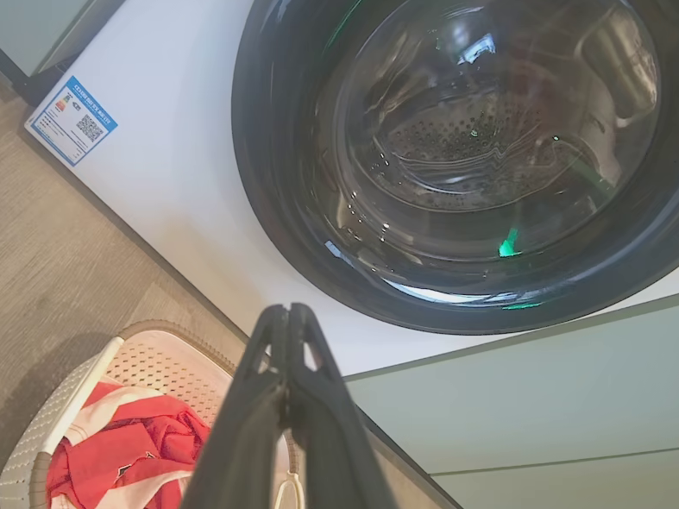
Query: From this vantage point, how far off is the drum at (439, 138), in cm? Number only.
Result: 47.0
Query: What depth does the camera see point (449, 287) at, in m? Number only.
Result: 0.525
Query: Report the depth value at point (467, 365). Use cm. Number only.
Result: 69.3
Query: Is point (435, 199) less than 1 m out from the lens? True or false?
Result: true
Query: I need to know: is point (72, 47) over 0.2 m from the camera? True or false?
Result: true
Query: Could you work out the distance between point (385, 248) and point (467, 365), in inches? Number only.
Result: 11.9
